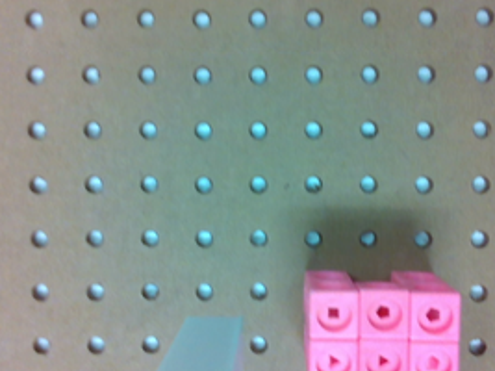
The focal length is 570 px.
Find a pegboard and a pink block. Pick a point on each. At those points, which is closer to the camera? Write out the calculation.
Pegboard: at (405, 86), depth ≈ 25.7 cm
Pink block: at (434, 370), depth ≈ 22.5 cm
Depths: 22.5 < 25.7
Answer: pink block
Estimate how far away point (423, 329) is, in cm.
22.3
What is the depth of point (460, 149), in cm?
25.8
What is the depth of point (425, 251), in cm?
26.1
